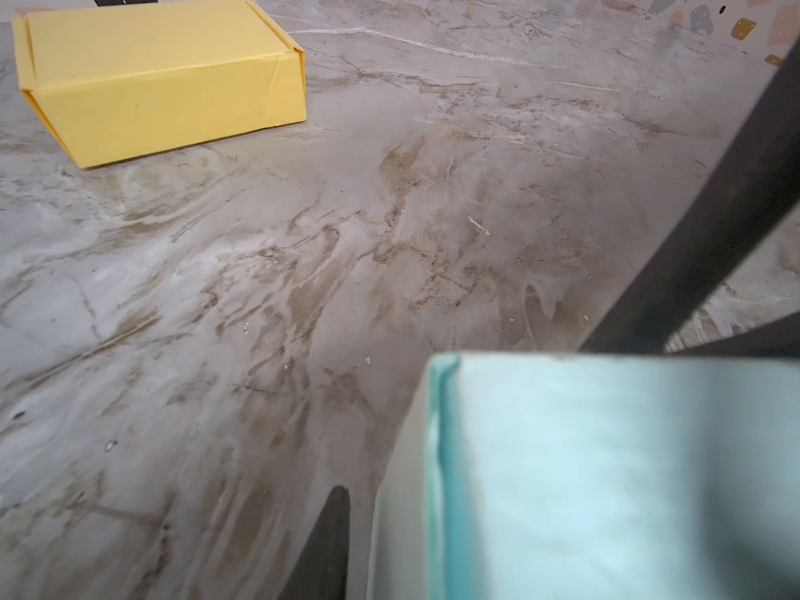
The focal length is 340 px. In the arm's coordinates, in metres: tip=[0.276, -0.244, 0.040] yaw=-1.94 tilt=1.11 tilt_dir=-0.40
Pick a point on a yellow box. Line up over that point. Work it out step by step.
Yellow box: at (141, 80)
Going straight down, the gripper lands at: (370, 526)
Error right in the image ≈ -0.135 m
Error up in the image ≈ 0.200 m
Image right, in the arm's axes = (cos(yaw), sin(yaw)) = (cos(-1.94), sin(-1.94)) = (-0.361, -0.933)
Image up, in the arm's axes = (-sin(yaw), cos(yaw)) = (0.933, -0.361)
Move = error right × image right + error up × image up = -0.135 × (-0.361, -0.933) + 0.200 × (0.933, -0.361) = (0.235, 0.054) m
New position = tip + move = (0.276, -0.244) + (0.235, 0.054) = (0.511, -0.190) m
Length of the move = √(0.235² + 0.054²) = 0.241 m
Lined up to begin with (within 0.02 m)? 0.241 ≥ 0.02, so no
